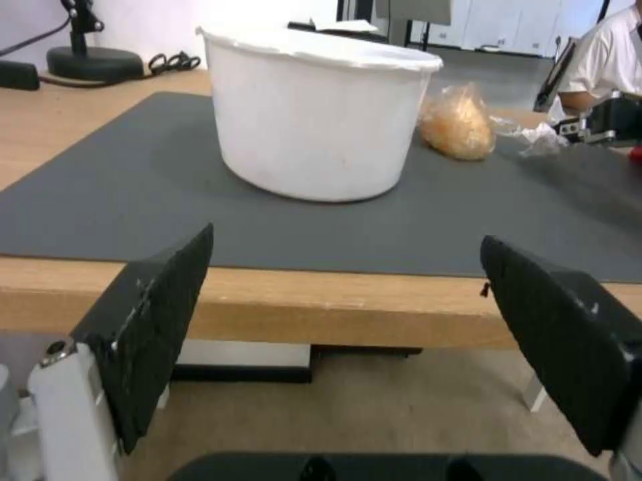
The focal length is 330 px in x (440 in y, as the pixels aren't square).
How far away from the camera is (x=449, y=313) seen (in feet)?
0.739

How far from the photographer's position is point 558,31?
2.627 meters

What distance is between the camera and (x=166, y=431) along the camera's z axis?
0.987 metres

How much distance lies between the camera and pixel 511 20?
257.0 cm

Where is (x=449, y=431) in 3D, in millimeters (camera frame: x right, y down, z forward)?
(430, 485, 1089)

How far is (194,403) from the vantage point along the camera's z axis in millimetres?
1062

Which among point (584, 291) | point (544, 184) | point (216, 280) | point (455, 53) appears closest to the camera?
point (584, 291)

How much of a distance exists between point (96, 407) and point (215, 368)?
3.810ft

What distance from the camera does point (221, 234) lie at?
24.5cm

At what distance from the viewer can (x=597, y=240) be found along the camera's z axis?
0.316m

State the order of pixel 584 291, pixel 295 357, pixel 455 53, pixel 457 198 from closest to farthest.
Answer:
pixel 584 291, pixel 457 198, pixel 295 357, pixel 455 53

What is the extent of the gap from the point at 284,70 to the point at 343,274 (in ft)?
0.387

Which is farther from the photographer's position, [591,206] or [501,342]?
[591,206]

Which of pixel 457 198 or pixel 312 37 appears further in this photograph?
pixel 312 37

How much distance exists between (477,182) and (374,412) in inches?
34.69

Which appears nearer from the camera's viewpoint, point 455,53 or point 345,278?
point 345,278

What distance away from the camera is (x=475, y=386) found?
48.57 inches

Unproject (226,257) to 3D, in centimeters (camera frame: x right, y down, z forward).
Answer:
(-6.8, 0.8, 22.8)

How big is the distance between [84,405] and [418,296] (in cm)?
20.4

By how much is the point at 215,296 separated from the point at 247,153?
0.363ft

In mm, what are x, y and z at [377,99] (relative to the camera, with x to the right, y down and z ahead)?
(43, -84, 253)

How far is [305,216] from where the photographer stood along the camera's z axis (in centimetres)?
27.9

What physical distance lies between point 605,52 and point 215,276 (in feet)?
7.394
